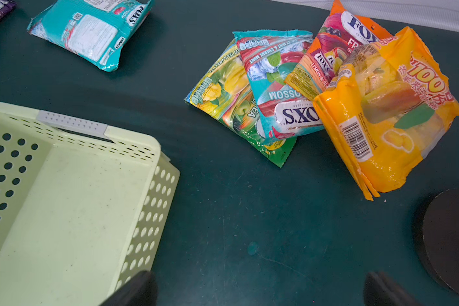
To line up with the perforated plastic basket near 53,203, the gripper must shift left.
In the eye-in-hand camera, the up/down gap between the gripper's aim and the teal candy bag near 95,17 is 12.4 centimeters up.
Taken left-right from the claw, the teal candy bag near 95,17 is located 25.6 centimeters left.
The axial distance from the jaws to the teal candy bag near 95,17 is 33.3 centimeters.
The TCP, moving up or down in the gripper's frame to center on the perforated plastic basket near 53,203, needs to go 8.5 centimeters down.
